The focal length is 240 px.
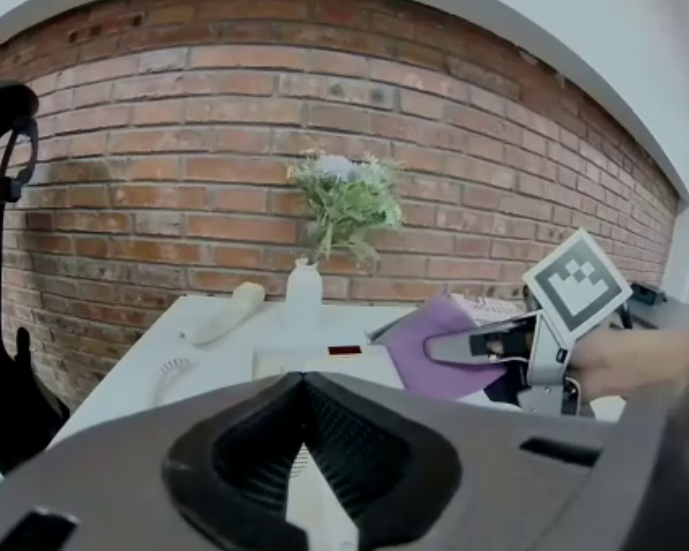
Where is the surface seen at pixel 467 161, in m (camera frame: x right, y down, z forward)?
(0.295, -0.257, 0.521)

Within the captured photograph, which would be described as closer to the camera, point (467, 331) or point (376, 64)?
point (467, 331)

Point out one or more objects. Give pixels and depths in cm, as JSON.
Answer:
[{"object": "brick wall", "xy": [200, 149], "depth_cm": 38.4}]

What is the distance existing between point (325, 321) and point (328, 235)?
0.186m

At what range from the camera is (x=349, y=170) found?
13.94 inches

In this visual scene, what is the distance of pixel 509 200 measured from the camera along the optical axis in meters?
0.582

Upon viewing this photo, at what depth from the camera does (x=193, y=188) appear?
0.405 meters

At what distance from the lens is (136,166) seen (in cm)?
35.7

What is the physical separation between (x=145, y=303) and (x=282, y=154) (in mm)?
465

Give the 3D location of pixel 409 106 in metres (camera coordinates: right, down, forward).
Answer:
(0.150, -0.352, 0.451)

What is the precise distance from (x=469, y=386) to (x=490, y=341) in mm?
69

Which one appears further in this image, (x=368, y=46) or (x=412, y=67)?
(x=412, y=67)

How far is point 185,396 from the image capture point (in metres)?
0.239

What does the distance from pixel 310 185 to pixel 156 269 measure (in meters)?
0.388

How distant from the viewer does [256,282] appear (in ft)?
1.639

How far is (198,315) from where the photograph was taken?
15.95 inches

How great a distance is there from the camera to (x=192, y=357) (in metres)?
0.302

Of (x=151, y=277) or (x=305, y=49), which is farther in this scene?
(x=151, y=277)
